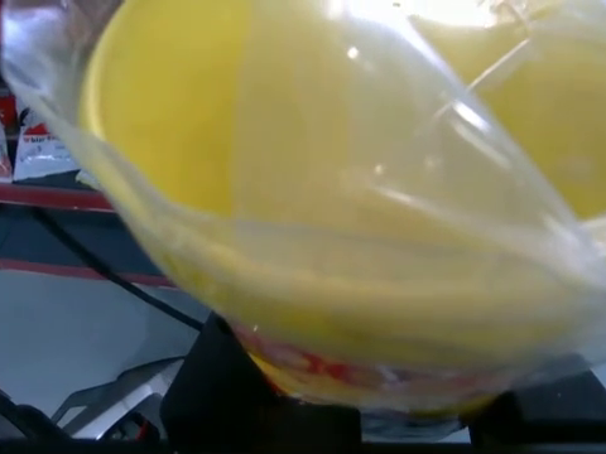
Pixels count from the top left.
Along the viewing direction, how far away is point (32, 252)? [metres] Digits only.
1.230
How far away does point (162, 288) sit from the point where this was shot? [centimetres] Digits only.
119.0
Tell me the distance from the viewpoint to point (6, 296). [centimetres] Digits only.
126.1
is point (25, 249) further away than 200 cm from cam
No
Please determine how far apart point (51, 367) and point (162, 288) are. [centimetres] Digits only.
36.6
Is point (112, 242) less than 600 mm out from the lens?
No
